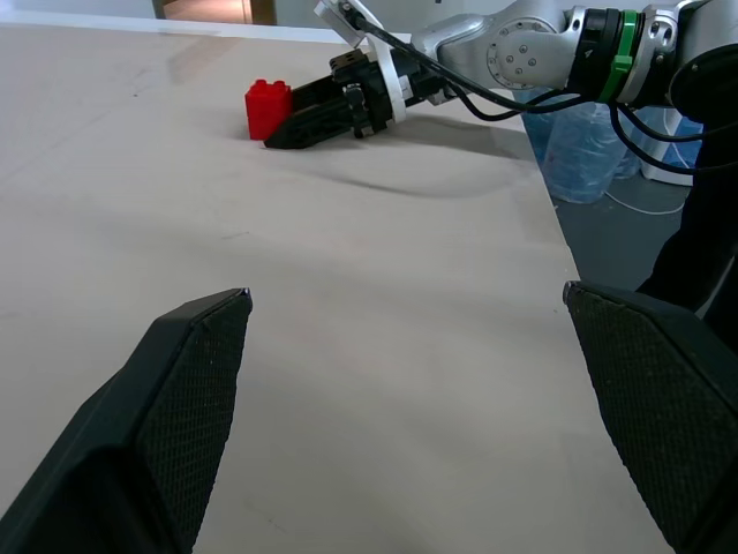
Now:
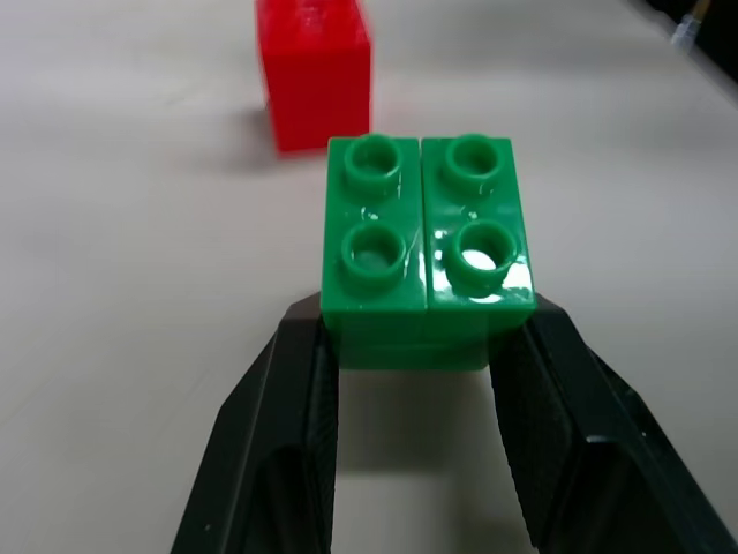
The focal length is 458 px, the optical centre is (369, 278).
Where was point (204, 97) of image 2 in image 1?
[248, 244]
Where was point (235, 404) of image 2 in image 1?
on the gripper
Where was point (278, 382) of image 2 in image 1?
on the gripper
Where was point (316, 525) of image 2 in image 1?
on the gripper
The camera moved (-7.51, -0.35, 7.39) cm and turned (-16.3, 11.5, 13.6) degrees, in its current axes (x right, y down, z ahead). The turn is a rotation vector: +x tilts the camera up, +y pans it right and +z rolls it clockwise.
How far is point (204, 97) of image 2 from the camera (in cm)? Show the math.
Match in image 1: (248, 244)
Lens distortion: small
With the camera's turn undone = (248, 244) rotated by (16.3, -11.5, -13.6) degrees = (110, 145)
Parallax in x = 110 - 204 = -94 px
Pixels from centre = 110 - 369 = -259 px
Depth = (focal length · move right - pixels from centre · move ahead) / parallax = (458 · (-7.51) - (-259) · 7.39) / (-94) = (-3439.58 - (-1914.01)) / (-94) = -1525.57 / (-94) = 16.2 cm
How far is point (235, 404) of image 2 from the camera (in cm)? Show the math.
Match in image 1: it moves with the camera, so can't triangulate
Depth ≈ 6.7 cm
